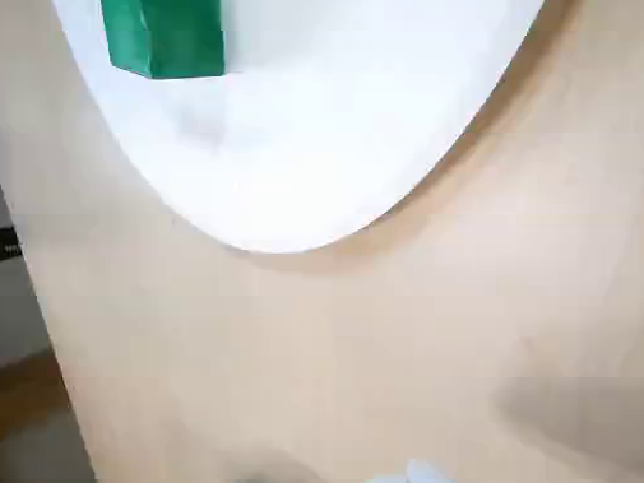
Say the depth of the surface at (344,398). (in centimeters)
about 14.5 cm

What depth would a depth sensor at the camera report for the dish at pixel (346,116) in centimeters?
about 11.3 cm

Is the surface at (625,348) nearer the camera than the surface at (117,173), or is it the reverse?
the surface at (625,348)

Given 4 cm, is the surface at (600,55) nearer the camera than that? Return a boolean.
false

